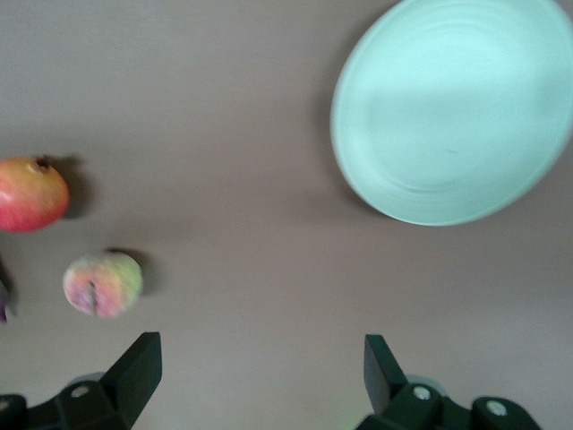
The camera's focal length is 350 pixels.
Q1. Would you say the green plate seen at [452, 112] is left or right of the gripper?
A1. Right

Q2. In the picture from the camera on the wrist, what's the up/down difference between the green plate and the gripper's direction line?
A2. Up by 142 millimeters

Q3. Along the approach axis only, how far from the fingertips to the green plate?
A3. 198 millimeters

